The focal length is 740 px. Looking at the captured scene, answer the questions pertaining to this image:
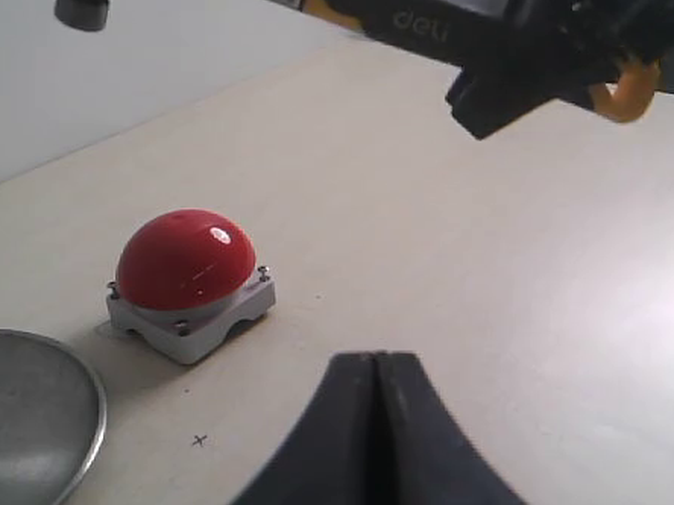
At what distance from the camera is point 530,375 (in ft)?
1.548

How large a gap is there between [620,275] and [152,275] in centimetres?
34.3

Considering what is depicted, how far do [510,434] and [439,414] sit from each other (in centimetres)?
35.5

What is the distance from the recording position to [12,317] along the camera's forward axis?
53.9 centimetres

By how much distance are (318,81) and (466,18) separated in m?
0.694

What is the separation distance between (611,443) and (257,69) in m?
0.706

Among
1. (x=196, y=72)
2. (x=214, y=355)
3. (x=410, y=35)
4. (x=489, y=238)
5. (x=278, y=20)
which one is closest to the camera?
(x=410, y=35)

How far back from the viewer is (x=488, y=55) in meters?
0.298

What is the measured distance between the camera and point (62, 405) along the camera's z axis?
45.2cm

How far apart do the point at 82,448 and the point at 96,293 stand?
0.557 ft

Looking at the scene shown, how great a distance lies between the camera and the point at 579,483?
40.1 cm

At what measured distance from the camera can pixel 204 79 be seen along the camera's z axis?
0.903 meters

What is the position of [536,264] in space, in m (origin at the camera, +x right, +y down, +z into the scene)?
(0.156, 0.010, 0.580)

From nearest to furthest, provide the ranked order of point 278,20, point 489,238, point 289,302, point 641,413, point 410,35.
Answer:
point 410,35 → point 641,413 → point 289,302 → point 489,238 → point 278,20

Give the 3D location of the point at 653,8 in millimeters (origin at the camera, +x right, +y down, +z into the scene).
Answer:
(121, -94, 278)

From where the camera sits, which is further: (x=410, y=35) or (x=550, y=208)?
(x=550, y=208)

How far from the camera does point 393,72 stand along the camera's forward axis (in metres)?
0.989

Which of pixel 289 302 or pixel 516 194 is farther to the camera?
pixel 516 194

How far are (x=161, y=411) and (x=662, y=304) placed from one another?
1.151ft

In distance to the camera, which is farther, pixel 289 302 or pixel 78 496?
pixel 289 302

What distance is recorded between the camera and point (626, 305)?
533 mm

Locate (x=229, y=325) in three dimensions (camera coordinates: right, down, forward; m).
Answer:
(-0.071, 0.048, 0.503)

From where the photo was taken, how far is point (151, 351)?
19.85 inches
